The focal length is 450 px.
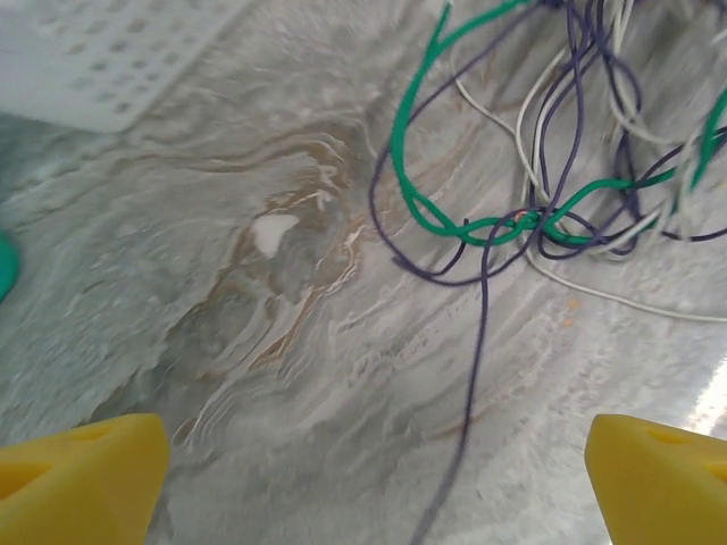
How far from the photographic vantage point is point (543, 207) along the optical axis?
0.577 feet

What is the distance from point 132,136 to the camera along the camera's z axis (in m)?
0.222

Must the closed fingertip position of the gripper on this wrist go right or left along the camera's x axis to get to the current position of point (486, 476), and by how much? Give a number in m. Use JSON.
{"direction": "right", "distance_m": 0.042}

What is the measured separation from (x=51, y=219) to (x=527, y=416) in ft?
0.788

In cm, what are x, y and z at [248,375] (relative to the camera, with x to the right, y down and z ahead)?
(-5.1, 4.3, 18.9)

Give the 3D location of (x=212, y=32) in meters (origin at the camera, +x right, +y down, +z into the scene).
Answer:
(-0.073, -0.113, 0.207)

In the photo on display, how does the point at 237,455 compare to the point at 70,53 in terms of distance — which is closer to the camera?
the point at 237,455

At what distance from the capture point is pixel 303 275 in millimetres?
191

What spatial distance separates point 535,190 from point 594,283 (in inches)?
1.68

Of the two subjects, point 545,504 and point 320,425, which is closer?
point 545,504

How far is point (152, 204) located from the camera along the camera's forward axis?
0.212m

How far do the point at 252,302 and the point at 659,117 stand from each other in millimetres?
181

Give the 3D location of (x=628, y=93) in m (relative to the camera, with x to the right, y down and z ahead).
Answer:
(0.104, -0.072, 0.176)

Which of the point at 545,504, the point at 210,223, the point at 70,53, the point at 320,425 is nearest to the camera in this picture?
the point at 545,504

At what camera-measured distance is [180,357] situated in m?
0.196

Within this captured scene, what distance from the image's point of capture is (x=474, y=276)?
0.177 m

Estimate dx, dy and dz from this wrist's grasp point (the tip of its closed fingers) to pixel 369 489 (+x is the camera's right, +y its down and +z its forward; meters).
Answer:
(-0.001, 0.049, 0.079)

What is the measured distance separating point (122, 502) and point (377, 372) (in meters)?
0.109

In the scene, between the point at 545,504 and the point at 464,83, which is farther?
the point at 464,83

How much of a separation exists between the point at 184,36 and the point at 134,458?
0.182 meters

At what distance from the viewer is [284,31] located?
21.3cm

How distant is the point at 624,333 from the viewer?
16.3cm

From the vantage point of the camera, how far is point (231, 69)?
0.216 m

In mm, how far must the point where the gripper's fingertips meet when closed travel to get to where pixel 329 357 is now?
92

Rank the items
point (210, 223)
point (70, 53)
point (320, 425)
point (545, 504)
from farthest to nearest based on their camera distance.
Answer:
1. point (70, 53)
2. point (210, 223)
3. point (320, 425)
4. point (545, 504)

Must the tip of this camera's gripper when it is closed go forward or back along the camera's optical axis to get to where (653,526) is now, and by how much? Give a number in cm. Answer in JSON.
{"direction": "back", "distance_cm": 2.0}

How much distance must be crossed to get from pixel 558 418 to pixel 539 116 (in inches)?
4.70
